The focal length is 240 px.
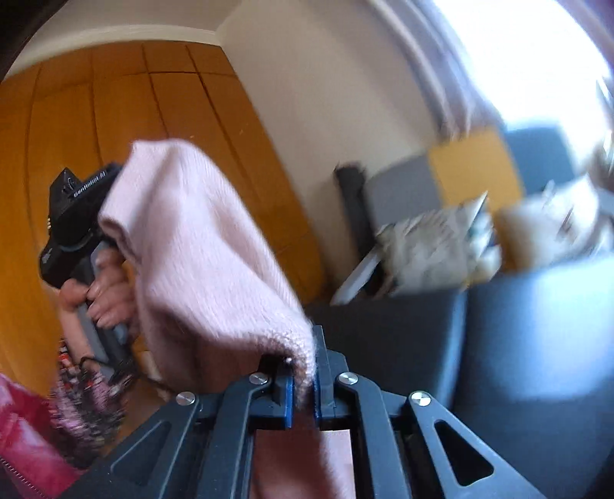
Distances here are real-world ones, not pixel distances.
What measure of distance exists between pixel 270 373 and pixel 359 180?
1248 millimetres

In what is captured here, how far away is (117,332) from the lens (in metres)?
0.136

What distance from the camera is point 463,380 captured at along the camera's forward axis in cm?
27.3

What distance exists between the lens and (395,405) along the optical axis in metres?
0.060

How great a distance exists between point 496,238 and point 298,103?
4.378 feet

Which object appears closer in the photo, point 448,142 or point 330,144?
point 448,142

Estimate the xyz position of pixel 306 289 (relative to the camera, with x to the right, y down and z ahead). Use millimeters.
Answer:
(27, 143, 1430)

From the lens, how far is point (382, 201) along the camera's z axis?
3.503 feet

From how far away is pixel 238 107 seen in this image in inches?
49.19

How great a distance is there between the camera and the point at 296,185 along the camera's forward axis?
1543mm

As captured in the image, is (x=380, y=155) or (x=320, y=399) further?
(x=380, y=155)

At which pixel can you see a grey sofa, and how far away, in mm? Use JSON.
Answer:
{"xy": [403, 338], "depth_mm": 455}

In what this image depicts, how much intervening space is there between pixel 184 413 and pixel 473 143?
1177 millimetres

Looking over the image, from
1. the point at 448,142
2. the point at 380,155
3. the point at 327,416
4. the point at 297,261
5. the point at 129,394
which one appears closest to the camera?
the point at 327,416

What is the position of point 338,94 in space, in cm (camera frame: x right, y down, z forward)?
(21.2, -100.7, 109.5)

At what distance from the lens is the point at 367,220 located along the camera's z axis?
1187 mm

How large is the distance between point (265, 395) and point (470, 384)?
35.3 centimetres

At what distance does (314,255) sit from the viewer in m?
1.553
